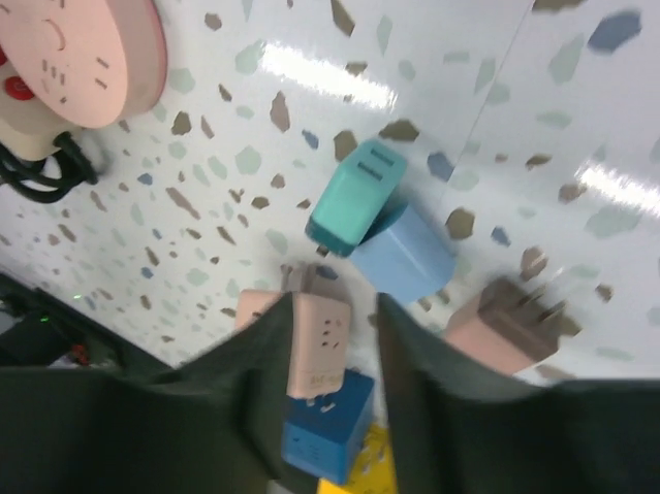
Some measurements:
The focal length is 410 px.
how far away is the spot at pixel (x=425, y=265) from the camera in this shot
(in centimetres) 19.8 cm
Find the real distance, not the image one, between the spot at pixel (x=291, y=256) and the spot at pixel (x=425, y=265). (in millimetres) 104 mm
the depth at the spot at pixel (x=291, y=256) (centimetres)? 27.4 cm
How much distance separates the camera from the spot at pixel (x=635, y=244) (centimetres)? 17.6 cm
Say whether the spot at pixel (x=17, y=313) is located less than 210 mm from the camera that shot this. no
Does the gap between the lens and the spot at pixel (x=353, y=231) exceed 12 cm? yes
